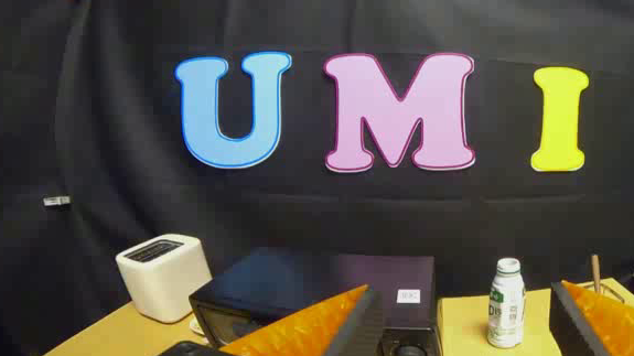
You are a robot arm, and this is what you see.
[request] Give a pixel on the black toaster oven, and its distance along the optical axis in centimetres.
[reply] (330,277), 53.9 cm
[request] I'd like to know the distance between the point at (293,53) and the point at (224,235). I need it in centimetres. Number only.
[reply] 56.7
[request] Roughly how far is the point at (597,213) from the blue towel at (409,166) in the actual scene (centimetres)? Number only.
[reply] not in view
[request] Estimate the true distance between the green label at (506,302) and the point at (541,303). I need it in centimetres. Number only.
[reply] 21.8
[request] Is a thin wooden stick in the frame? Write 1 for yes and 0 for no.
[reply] 1
